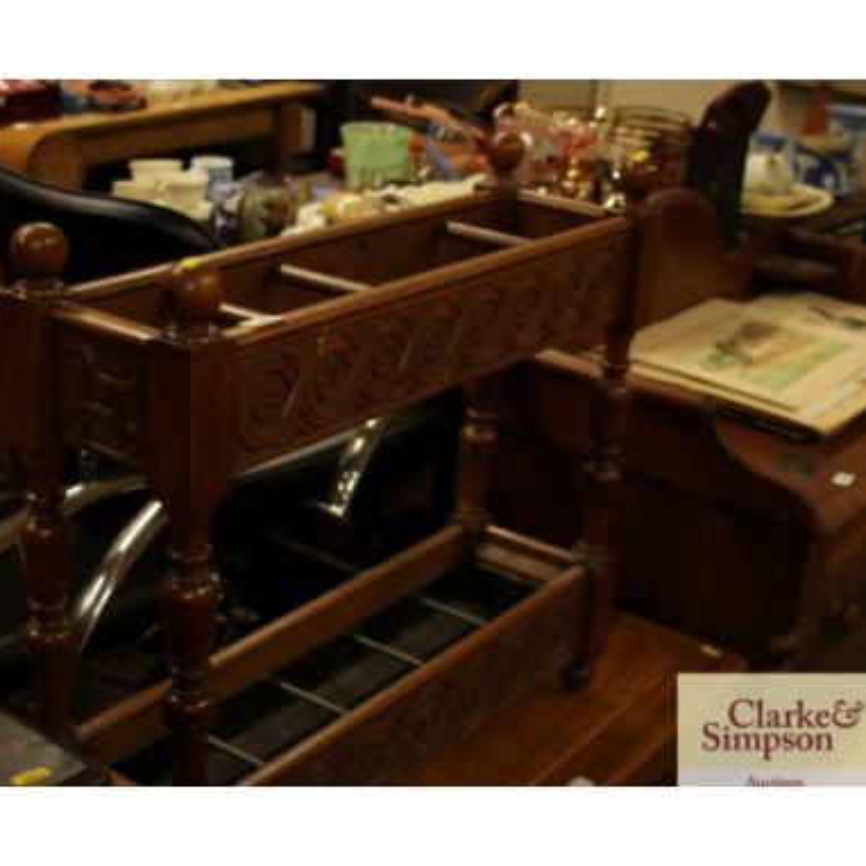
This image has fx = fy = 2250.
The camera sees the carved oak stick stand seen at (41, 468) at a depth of two hundred seventy-five centimetres.
